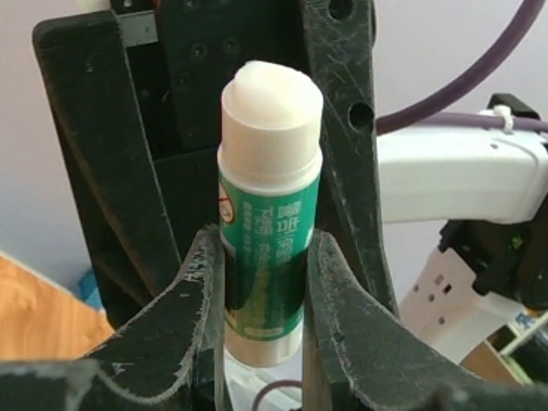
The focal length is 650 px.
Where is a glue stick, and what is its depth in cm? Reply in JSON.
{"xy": [271, 96], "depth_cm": 11.0}
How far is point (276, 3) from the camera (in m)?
0.19
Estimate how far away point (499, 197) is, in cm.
39.2
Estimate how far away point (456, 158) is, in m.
0.37
